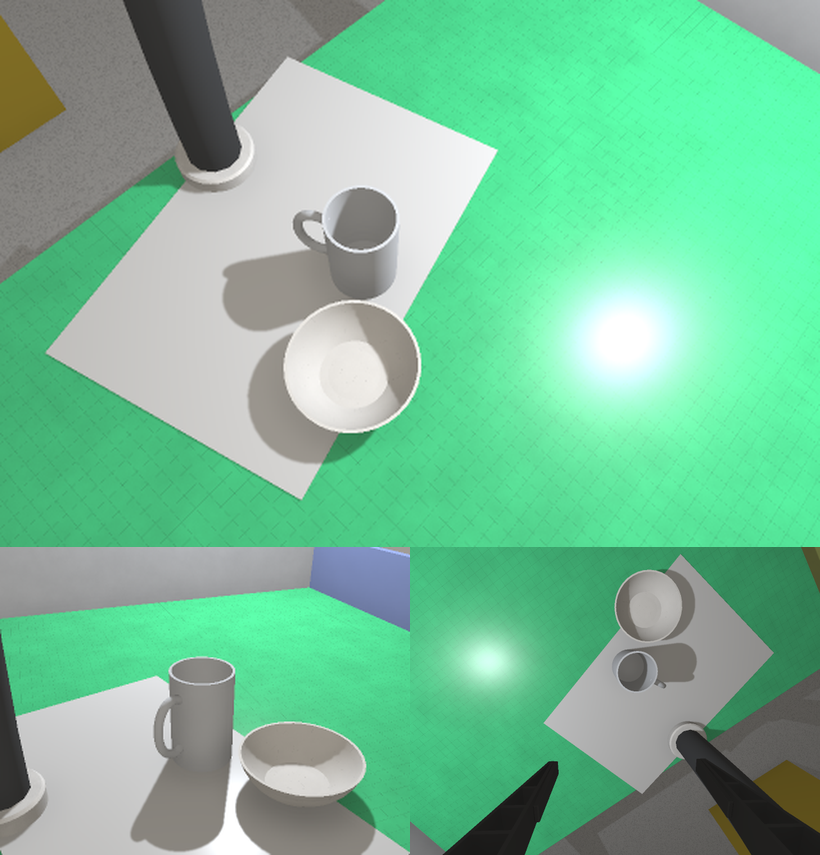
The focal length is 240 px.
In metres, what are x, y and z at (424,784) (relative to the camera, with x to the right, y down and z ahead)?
(-0.438, 0.192, 0.544)

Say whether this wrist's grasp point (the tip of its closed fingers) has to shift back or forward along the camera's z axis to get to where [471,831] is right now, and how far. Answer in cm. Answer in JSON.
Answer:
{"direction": "back", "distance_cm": 6.1}

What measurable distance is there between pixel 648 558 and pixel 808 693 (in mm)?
1594

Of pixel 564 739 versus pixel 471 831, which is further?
pixel 564 739

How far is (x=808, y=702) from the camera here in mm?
1534

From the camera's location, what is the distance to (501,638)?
48.3cm

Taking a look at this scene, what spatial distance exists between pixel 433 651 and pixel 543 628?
22.4 cm

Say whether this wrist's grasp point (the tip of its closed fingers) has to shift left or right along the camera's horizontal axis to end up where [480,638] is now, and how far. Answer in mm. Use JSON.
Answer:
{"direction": "left", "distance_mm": 281}

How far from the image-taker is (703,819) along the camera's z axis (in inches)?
66.49

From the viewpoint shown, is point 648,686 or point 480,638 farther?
point 480,638

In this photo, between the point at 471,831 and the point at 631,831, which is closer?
the point at 471,831

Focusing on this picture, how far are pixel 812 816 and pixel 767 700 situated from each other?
1.146 m

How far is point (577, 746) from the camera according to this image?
0.550m

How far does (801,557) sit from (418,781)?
3.187ft

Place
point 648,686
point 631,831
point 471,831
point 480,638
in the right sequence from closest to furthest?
point 471,831 < point 648,686 < point 480,638 < point 631,831

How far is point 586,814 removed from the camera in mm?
597

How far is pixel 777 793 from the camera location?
4.802 feet

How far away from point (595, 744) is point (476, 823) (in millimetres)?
356

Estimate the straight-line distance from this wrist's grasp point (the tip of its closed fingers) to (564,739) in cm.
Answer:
41.9

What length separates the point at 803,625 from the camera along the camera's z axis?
0.526 metres

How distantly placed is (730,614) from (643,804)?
142.9 cm

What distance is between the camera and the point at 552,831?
601 mm

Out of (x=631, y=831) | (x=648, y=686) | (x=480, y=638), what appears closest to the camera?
(x=648, y=686)

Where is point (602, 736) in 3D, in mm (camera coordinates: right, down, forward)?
(-28, 81, 549)

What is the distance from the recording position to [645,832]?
5.497 feet

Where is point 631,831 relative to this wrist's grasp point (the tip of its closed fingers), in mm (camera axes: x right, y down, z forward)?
(107, 879, 1515)

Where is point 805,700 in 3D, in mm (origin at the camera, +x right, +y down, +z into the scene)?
(1241, -2, 1530)
